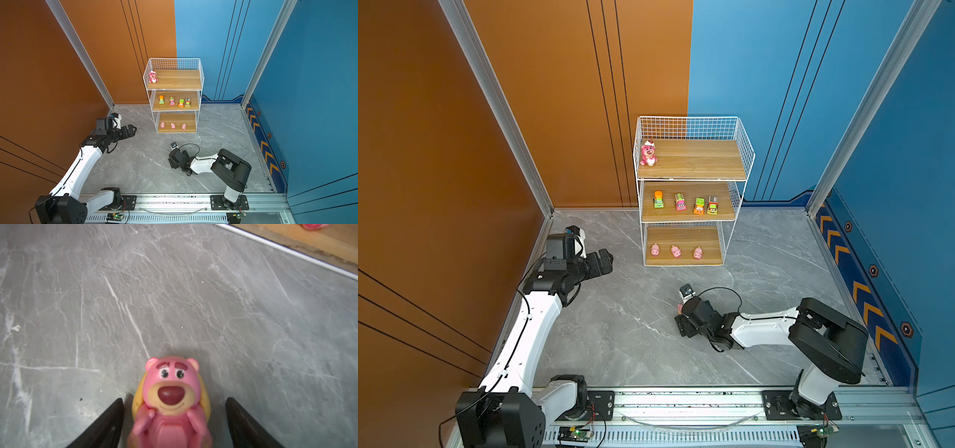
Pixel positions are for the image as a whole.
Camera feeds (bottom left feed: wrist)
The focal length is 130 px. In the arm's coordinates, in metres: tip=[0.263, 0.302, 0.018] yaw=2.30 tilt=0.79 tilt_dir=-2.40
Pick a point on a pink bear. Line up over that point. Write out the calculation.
Pink bear: at (170, 398)
Spot straight below the gripper: (173, 403)
Offset right in the image: about -0.001 m
Offset up in the image: about 0.006 m
Image right, in the arm's axes = (cos(yaw), sin(yaw)) = (cos(2.30), sin(2.30)) = (-0.666, 0.746)
Image up, in the arm's axes = (-sin(yaw), cos(yaw)) = (-0.746, -0.666)
Move = offset right * image right + offset up * image up = -0.001 * (-0.666, 0.746) + 0.006 * (-0.746, -0.666) = (-0.004, -0.005) m
New position = tip + move = (0.263, 0.302) + (-0.004, -0.005) = (0.259, 0.297) m
Length of the move = sqrt((-0.004)^2 + (-0.005)^2) = 0.006 m
Lined up to begin with (within 0.02 m)? 0.006 < 0.02, so yes
